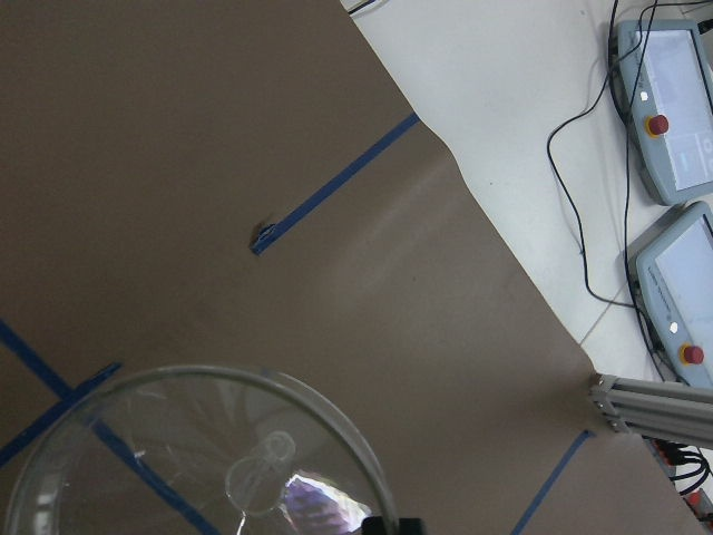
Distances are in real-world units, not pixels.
For the log: distance between the spot at pixel 72,276 and the spot at pixel 607,176?
approx. 73.3 cm
What is the distance between the camera and the spot at pixel 36,97?
approx. 37.5 cm
Who's farther from the camera here, the spot at pixel 158,237 or the spot at pixel 607,176?
the spot at pixel 607,176
closer to camera: the spot at pixel 118,253 or the spot at pixel 462,480?
the spot at pixel 118,253
Say how far the spot at pixel 158,237 is from the spot at pixel 36,97.
approx. 13.1 cm
Work out how far the spot at pixel 28,367 is from the camera's viewpoint.
approx. 36.0 cm
So how far away from us is the spot at pixel 72,276 in this picture?
approx. 37.7 cm
Can you estimate how far the spot at pixel 462,480 is from the spot at pixel 28,367?
approx. 39.0 cm
